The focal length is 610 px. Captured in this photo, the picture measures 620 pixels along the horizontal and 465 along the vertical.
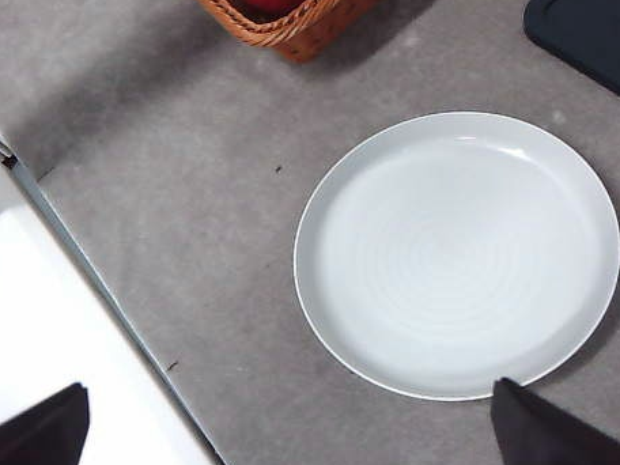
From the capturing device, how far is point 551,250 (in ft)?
1.182

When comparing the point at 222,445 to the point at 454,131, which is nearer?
the point at 222,445

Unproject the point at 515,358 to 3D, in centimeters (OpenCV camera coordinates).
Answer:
(11.3, 6.9, 33.9)

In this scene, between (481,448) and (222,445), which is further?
(222,445)

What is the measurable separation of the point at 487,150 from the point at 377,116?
8.5 cm

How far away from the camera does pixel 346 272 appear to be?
393 millimetres

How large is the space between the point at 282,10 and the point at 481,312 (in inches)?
10.80

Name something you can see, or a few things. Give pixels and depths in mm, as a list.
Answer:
- tabletop (186, 173): 475 mm
- plate (457, 256): 376 mm

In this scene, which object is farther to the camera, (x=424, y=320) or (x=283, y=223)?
(x=283, y=223)

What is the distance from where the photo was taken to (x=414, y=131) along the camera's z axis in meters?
0.411

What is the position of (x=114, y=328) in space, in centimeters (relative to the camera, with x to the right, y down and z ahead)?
(-14.0, 6.9, 43.3)

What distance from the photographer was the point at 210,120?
492 millimetres

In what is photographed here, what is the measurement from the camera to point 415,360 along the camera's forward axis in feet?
1.167

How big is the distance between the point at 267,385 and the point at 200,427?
50 mm

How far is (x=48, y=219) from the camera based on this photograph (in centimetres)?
50.9

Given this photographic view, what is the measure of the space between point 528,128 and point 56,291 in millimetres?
354

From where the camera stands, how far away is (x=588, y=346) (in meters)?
0.335

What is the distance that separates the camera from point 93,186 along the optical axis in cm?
49.9
